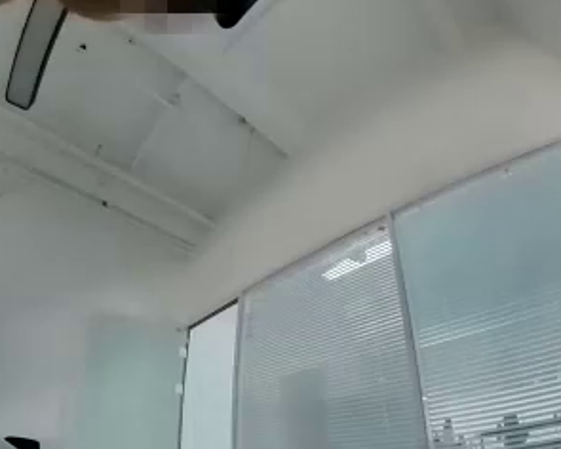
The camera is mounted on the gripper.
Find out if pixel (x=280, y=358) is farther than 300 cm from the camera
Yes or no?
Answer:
no
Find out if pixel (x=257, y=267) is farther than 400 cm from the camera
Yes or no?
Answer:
no
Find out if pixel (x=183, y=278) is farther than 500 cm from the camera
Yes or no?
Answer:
no
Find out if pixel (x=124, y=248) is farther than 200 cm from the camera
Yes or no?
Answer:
yes
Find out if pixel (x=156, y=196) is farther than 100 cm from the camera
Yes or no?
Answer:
yes
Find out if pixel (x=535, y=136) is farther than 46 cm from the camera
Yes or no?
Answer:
yes
